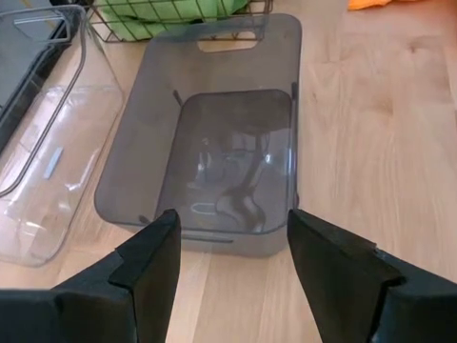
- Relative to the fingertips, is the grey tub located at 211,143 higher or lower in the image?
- higher
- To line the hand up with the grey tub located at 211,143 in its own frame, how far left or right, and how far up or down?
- 0.3 centimetres to the left, 2.2 centimetres down
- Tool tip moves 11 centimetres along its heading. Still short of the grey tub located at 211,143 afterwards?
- yep
